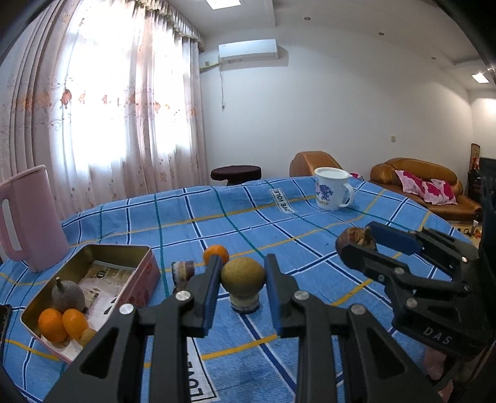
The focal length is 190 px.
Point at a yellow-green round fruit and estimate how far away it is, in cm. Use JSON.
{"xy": [241, 276], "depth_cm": 10.2}
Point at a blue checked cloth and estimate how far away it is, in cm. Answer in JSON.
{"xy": [238, 368], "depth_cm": 12.6}
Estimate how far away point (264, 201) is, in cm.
48.3
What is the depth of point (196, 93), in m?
2.093
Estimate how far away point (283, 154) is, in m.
2.472
